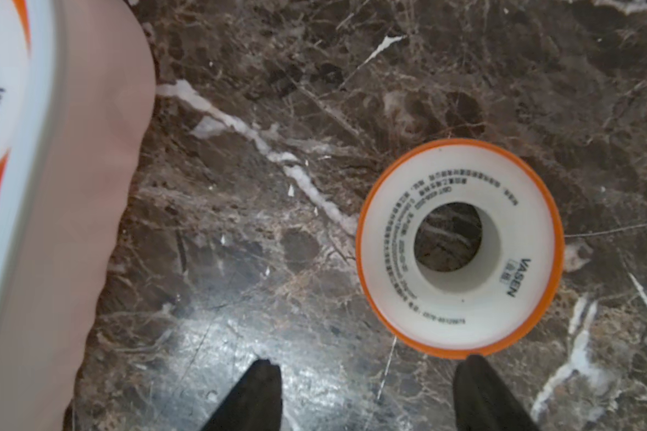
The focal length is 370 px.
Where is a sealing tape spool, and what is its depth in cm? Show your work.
Pixel: (466, 311)
Edge pixels: (356, 248), (563, 248)
Apparent span = 563 - 356 = 207 px
Physical span ~ 7.2 cm
Distance = focal length * physical span / apparent span = 370 * 7.2 / 207 = 12.9 cm
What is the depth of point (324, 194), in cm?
15.2
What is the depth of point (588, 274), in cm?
15.3
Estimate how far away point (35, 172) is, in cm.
8.6
